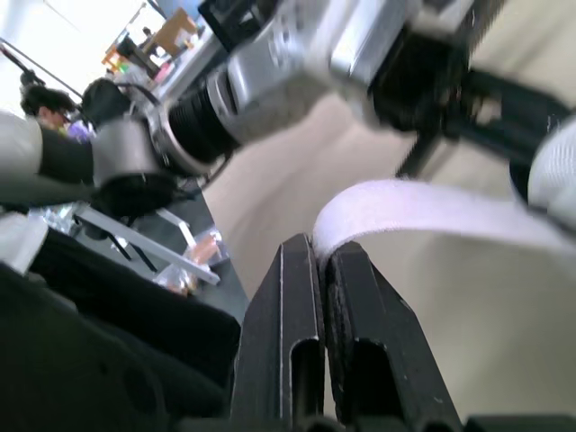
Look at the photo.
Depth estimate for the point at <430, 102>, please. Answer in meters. ~0.153 meters
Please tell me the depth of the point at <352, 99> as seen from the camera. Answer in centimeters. ~16.3 centimeters
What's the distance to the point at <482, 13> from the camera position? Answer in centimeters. ~15.1 centimeters
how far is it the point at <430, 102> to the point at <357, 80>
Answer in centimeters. ~4.3 centimeters
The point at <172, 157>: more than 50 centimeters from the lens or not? Nope
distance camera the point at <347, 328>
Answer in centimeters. ~6.4 centimeters
